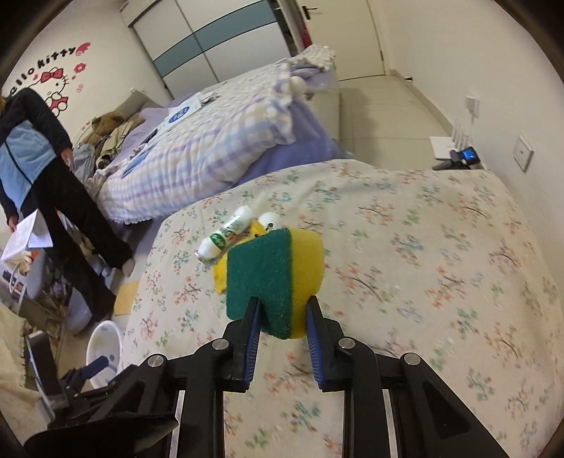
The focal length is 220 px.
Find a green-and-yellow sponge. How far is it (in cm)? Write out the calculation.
Location: (279, 267)
Endpoints: (274, 335), (276, 230)
Apparent span = √((276 − 274)² + (335 − 230)²) = 105 px
Real span ≈ 6.1 cm
Depth = focal length × real span ÷ apparent span = 220 × 6.1 ÷ 105 = 12.8 cm
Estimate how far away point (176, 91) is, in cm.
192.8
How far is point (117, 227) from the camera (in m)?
0.976
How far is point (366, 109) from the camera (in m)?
1.206
